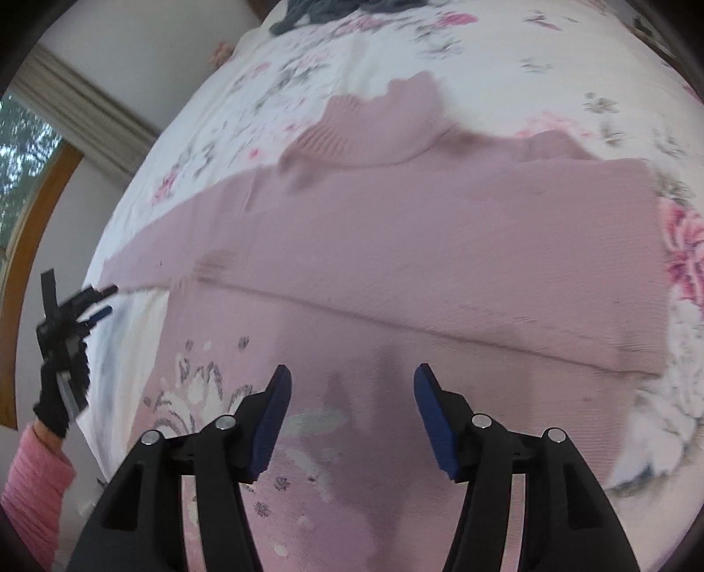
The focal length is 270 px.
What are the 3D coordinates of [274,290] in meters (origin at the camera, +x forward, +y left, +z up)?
(0.226, 0.067, 0.007)

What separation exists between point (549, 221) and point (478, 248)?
5.7 centimetres

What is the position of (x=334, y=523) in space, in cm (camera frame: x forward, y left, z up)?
(13.0, 1.2, -14.6)

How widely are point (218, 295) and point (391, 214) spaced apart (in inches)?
7.40

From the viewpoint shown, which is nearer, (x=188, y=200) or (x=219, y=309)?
(x=219, y=309)

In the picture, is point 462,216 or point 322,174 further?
point 322,174

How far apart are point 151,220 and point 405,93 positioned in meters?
0.49

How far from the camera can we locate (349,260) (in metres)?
0.20

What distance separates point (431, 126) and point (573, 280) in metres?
0.18

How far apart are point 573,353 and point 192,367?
314mm

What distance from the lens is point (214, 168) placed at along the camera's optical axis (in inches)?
14.44

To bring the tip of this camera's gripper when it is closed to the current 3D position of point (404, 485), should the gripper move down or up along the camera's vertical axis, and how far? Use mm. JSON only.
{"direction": "down", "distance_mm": 72}

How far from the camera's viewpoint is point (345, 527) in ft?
0.41

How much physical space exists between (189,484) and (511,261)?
0.34m

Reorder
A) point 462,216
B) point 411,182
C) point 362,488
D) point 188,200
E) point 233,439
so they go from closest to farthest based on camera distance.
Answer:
point 233,439
point 362,488
point 462,216
point 411,182
point 188,200

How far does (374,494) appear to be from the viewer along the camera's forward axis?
0.430 feet

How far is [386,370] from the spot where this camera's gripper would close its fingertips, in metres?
0.04

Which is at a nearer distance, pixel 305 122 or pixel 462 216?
pixel 462 216

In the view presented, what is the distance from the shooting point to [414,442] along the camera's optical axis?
13.6 centimetres

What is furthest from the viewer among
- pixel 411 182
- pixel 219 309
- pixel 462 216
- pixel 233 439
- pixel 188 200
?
pixel 188 200

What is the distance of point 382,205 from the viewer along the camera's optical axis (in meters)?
0.21

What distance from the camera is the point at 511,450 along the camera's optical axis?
0.06 metres

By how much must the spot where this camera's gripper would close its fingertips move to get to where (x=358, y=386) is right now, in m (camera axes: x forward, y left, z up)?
(0.035, -0.003, -0.019)

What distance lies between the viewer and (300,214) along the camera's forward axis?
0.814 feet

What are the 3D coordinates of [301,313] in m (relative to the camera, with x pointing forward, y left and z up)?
(0.205, 0.039, -0.012)

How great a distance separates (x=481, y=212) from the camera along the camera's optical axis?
168 millimetres

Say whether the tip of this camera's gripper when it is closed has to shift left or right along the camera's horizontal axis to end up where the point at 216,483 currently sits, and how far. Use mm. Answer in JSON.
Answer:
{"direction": "left", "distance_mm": 35}
